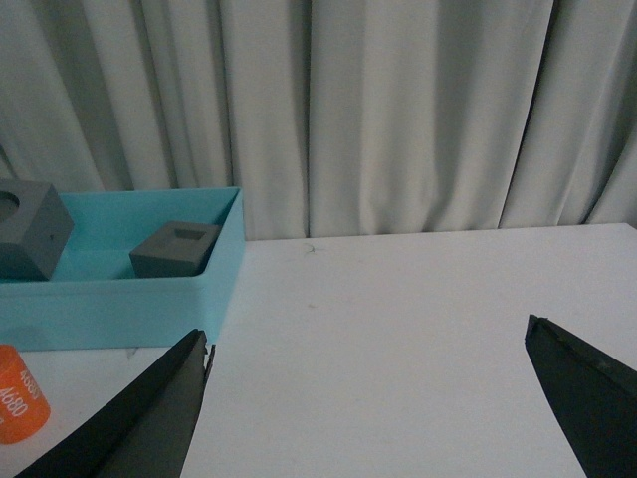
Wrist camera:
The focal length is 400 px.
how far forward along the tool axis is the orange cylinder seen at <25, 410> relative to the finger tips About 15.2 centimetres, forward only.
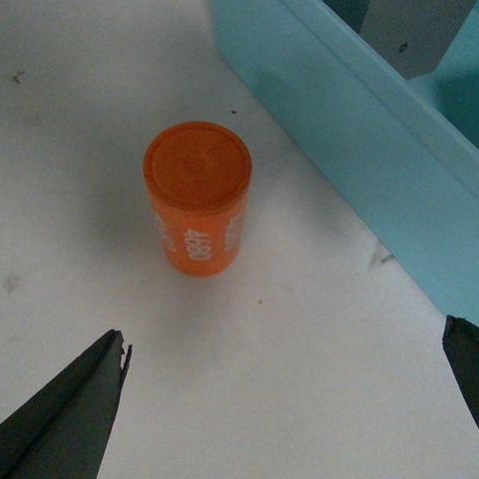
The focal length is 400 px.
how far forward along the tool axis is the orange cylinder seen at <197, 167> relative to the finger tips About 8.5 centimetres, forward only.
